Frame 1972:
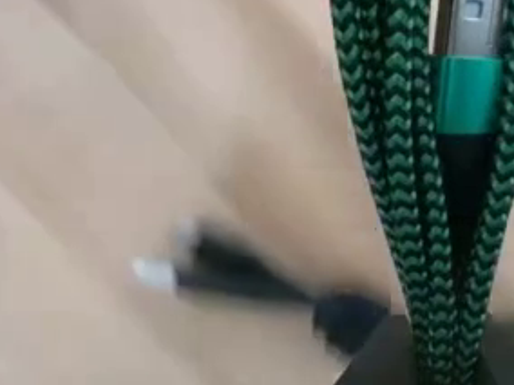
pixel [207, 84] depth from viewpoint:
18.3 cm
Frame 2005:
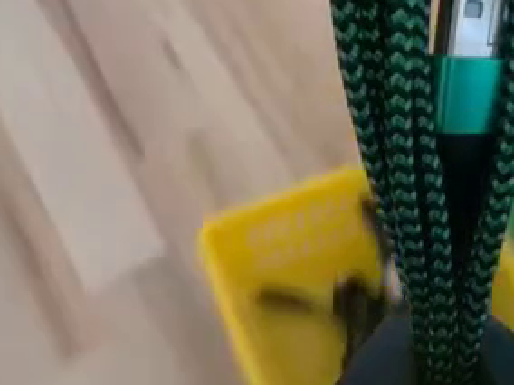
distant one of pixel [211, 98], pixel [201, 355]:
pixel [211, 98]
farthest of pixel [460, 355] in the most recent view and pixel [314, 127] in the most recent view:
pixel [314, 127] in the most recent view
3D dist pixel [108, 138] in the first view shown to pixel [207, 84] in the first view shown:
3.4 cm
